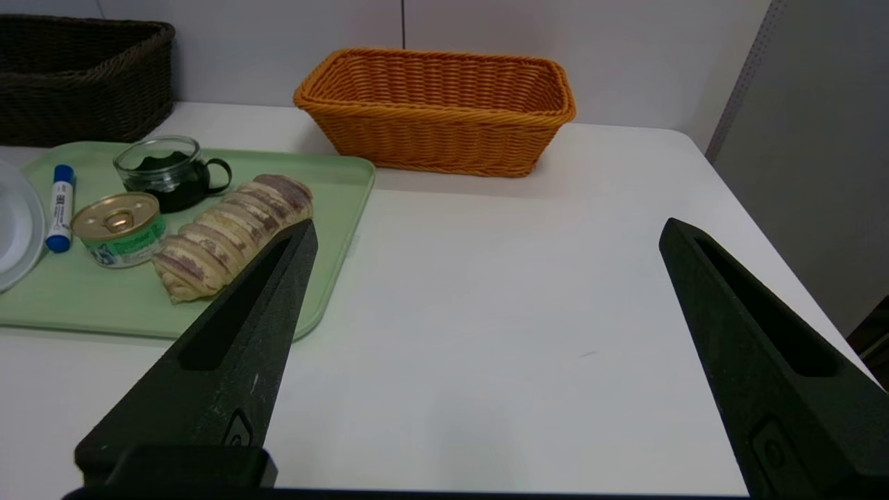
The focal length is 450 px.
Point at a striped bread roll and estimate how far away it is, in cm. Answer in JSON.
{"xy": [205, 254], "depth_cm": 33.8}
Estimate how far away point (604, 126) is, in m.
0.627
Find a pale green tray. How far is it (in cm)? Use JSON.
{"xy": [75, 296], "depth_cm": 35.2}
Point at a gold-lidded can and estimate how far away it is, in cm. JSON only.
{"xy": [119, 226], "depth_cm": 36.6}
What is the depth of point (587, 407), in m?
0.291
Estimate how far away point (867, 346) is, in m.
0.780
